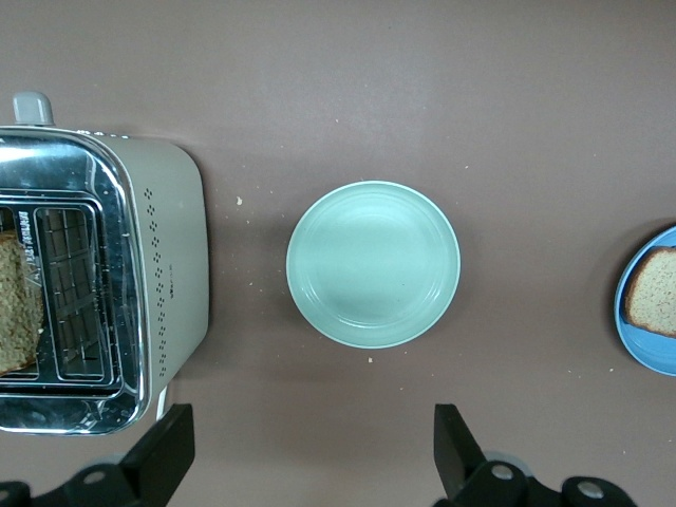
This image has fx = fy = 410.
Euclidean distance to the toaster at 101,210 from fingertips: 23.1 cm.
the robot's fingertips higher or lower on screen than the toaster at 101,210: Lower.
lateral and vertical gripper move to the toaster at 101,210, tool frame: Left by 16.4 cm, up by 8.5 cm.
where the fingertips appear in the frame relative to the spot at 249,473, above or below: Above.
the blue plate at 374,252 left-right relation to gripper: Right.
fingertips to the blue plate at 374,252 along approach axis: 32.3 cm.
